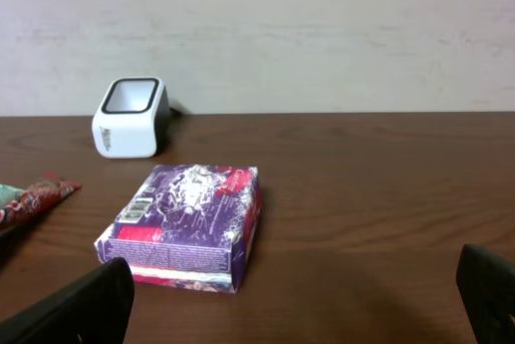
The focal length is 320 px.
If I draw an arrow from the gripper to the long red-brown candy bar wrapper, does it point right or left? Answer in JSON. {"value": "left"}
Suppose someone pokes the long red-brown candy bar wrapper so it slides right in the picture; does it go away from the centre or toward the centre of the frame? Answer in JSON. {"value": "toward the centre"}
Suppose a camera move to centre the box located at <180, 233> is too small. Which side of centre will the box located at <180, 233> still be on, right or left? Answer in JSON. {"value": "left"}
